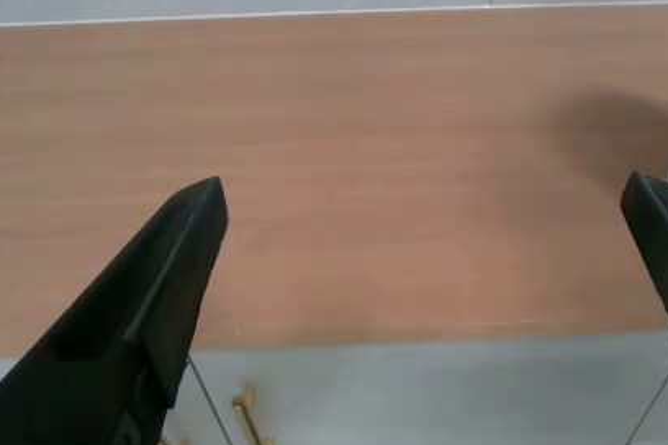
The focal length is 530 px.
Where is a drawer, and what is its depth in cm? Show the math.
Location: (490, 414)
Edges: (226, 426), (645, 408)
Size in the image = √((645 − 226)² + (426 − 408)²) = 419 px
Real size ≈ 38.4 cm
Depth = focal length × real size / size in the image = 530 × 38.4 / 419 = 48.6 cm
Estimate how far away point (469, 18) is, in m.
0.796
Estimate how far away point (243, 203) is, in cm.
46.7
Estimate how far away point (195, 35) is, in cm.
75.7
